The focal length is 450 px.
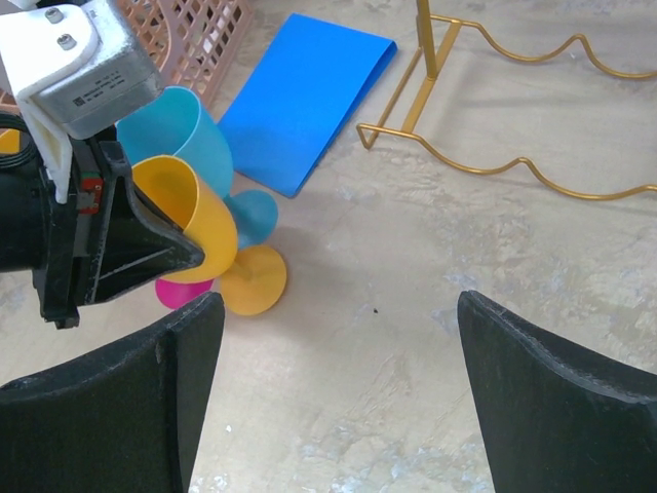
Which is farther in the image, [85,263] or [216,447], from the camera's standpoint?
[216,447]

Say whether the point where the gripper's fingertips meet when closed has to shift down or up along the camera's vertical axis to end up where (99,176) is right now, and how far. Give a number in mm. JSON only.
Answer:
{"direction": "up", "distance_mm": 48}

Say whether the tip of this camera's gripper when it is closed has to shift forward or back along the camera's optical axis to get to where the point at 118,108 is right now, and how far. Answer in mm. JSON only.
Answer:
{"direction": "forward", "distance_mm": 27}

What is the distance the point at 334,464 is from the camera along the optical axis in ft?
1.236

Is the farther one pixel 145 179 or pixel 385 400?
pixel 385 400

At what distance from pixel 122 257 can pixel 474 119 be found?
373 mm

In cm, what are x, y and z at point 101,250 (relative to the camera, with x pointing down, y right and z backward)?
(0.2, -11.6, -23.1)

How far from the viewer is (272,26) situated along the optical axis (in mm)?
629

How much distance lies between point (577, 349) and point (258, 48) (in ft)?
2.038

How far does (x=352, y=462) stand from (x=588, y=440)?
1.119ft

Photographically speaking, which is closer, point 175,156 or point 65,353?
point 175,156

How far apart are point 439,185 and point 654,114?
212mm

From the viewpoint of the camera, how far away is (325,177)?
49.8cm

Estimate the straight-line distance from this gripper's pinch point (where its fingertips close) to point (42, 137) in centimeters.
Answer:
13.2

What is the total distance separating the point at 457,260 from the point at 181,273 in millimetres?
245

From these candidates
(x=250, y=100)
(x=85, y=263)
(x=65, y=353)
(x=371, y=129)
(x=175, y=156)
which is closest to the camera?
(x=85, y=263)

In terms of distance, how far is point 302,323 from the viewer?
1.435ft

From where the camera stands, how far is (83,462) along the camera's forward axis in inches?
2.78

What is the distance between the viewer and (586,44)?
420 millimetres

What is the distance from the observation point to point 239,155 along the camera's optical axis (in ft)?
1.784

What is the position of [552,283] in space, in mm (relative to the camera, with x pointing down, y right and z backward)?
(33, 196, -381)

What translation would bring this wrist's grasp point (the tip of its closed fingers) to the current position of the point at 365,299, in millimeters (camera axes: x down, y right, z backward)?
(33, 32, -278)

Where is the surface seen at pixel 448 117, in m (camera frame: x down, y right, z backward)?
(-0.140, 0.130, -0.481)

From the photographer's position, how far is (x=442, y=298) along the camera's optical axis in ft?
1.330

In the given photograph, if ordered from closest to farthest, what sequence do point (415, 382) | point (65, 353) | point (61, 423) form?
point (61, 423) < point (415, 382) < point (65, 353)

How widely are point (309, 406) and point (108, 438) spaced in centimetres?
34.5

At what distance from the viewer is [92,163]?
0.650 ft
